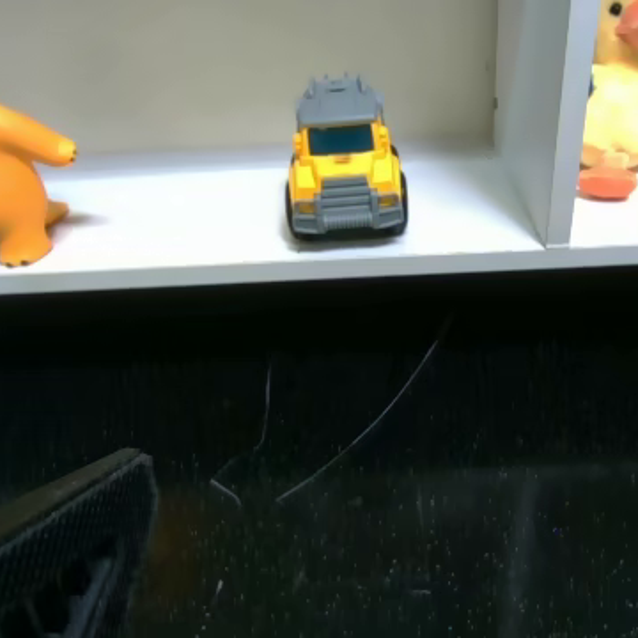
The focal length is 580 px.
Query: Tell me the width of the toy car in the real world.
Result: 5.2 centimeters
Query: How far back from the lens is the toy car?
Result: 27.4 centimeters
